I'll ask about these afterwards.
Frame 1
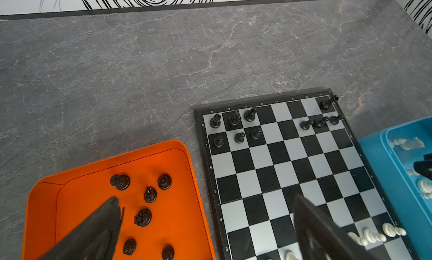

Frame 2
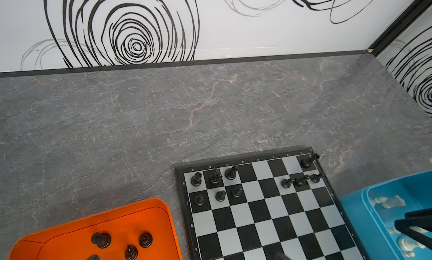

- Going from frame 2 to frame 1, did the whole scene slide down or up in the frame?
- up
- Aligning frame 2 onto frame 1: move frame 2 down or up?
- up
